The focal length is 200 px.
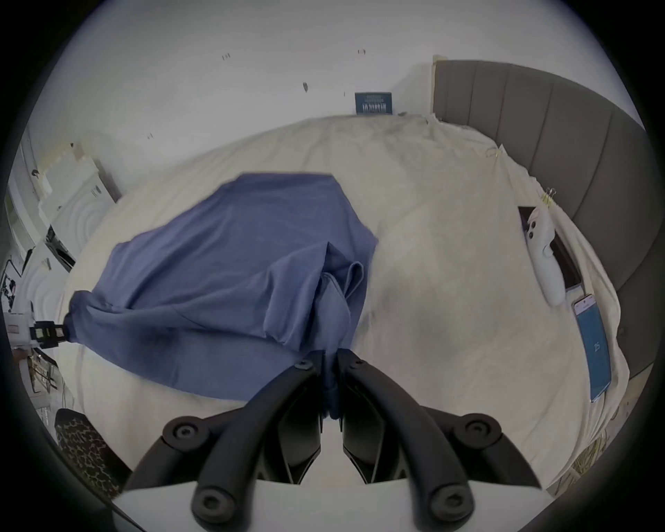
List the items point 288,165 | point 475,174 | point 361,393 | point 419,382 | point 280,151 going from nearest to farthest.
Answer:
point 361,393 < point 419,382 < point 475,174 < point 288,165 < point 280,151

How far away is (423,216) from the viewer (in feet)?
0.787

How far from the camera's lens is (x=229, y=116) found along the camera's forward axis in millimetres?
719

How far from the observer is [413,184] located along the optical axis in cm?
28.7

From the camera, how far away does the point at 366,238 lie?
0.228m

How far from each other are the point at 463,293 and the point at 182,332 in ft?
1.054

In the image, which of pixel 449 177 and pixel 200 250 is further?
pixel 449 177

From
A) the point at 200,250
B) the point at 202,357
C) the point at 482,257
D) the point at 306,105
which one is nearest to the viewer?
the point at 202,357

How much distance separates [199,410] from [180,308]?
0.121 metres

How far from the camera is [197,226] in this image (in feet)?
0.954

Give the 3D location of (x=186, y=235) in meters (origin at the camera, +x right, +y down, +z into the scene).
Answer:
(-0.256, -0.054, 0.279)

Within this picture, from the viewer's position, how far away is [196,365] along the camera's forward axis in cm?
16.2

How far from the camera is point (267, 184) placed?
1.045 feet

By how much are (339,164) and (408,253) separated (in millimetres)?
253

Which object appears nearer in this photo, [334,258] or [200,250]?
[334,258]

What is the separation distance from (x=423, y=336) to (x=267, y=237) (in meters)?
0.220

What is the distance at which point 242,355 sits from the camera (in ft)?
0.547

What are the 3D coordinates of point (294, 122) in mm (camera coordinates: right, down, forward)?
(-186, -706, 787)

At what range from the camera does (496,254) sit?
190 millimetres

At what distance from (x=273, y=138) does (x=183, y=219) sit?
1.585ft

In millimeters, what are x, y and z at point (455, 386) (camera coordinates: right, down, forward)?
(107, 104, 129)

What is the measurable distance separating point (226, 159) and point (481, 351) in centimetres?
77.5
